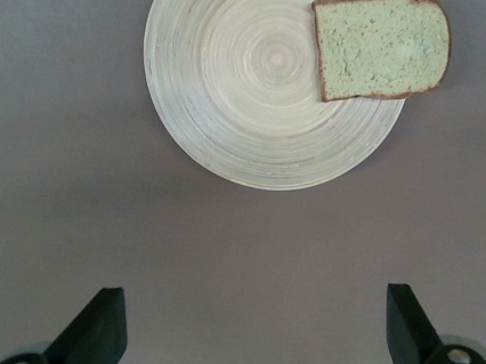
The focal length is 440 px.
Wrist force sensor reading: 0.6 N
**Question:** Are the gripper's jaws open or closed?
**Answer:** The jaws are wide open.

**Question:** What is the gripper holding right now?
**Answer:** Nothing

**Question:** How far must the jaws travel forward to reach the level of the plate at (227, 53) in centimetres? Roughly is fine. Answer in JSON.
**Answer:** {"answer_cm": 37}

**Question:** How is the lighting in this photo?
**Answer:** The lighting is soft and fairly dim, without harsh shadows.

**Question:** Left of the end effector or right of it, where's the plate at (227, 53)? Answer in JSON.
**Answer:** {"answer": "left"}

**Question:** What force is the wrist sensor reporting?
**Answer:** 0.6 N

